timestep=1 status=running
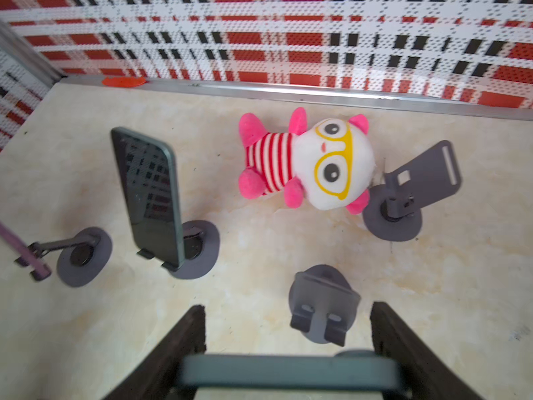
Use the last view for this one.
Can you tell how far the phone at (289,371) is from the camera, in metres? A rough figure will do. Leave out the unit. 0.06
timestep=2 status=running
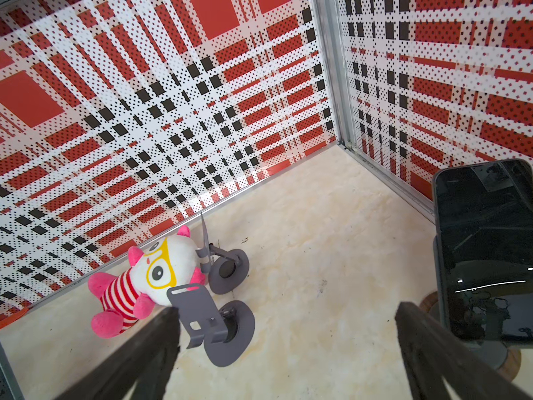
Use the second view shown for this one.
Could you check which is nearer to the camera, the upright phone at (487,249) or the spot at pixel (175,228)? upright phone at (487,249)
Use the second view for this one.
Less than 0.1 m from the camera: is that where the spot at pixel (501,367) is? no
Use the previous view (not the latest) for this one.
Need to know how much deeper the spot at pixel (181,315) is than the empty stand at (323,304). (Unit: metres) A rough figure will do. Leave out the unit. 0.11
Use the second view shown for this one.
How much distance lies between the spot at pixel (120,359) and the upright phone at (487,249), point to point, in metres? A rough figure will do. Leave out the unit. 0.25
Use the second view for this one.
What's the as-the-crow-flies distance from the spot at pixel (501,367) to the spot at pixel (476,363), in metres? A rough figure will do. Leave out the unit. 0.26
